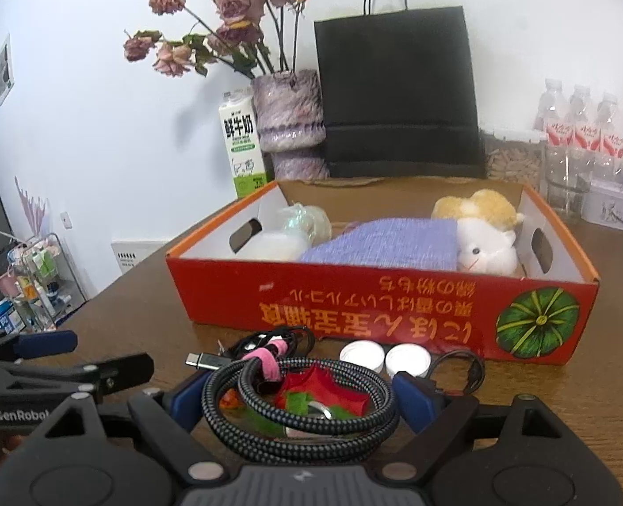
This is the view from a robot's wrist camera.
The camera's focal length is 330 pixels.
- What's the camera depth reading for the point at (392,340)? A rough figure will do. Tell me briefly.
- It's about 219 millimetres away.
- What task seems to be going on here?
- The gripper seems to be picking up or moving a cable near an open box of items.
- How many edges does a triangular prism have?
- A triangular prism has nine edges.
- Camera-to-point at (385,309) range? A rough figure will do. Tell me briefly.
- Around 208 millimetres.
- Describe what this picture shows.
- A gripper reaches over a brown table toward a cable and small items, with a red box holding soft toys and a blue cloth behind them, and flowers, a black bag and water bottles at the back.
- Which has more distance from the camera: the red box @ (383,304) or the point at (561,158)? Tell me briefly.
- The point at (561,158) is more distant.
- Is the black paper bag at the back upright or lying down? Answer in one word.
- Upright
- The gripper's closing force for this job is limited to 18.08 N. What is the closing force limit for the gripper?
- The closing force limit is 18.08 N.
